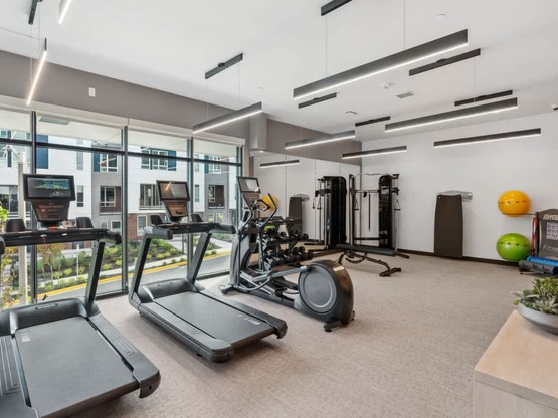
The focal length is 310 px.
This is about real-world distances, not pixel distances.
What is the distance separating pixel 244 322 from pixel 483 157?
7.37 meters

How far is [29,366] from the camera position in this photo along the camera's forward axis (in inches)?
93.2

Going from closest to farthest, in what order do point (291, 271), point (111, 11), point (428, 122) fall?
1. point (111, 11)
2. point (291, 271)
3. point (428, 122)

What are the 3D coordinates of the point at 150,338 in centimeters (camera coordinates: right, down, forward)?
(-144, 144, 340)

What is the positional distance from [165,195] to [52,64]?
2518 mm

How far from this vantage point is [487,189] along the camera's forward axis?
25.7 ft

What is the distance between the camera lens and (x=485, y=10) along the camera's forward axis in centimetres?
336

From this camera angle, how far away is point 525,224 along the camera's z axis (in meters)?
7.38

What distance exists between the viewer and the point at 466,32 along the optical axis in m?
2.75

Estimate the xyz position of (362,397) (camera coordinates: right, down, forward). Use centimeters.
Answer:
(64, 145, 245)

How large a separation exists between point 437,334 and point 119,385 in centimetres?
330

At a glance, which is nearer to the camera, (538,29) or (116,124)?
(538,29)

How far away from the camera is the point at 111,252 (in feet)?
16.4

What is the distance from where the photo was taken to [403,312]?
14.3ft

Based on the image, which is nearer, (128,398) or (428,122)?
(128,398)

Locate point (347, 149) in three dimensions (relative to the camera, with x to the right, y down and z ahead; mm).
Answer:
(2047, -1813, 9621)

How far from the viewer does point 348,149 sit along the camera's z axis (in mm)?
9654

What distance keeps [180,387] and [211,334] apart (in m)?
0.62

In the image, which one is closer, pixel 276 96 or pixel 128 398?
pixel 128 398

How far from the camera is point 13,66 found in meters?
3.92

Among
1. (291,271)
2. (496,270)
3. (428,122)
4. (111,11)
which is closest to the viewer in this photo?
(111,11)

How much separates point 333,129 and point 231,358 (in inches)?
278

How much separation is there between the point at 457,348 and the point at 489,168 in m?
5.99
